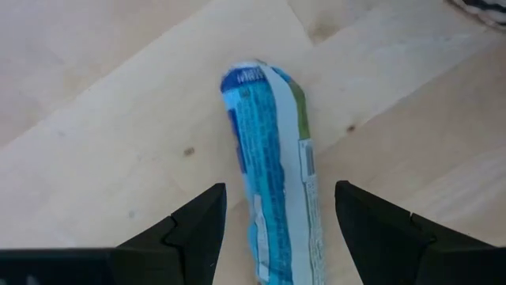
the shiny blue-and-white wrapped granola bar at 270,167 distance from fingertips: 0.010 m
